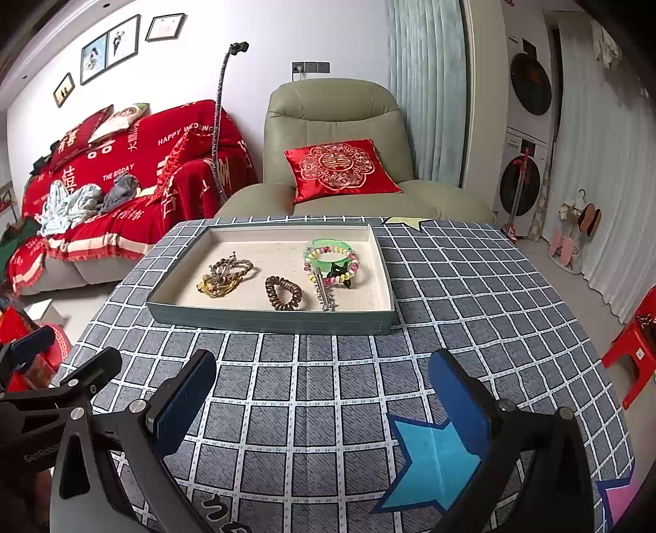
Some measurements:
the surface at <423, 361> z distance from camera: 23 centimeters
camera depth of the surface at <245, 172>: 138 centimeters
the surface at <146, 241> distance from viewpoint: 90 centimeters
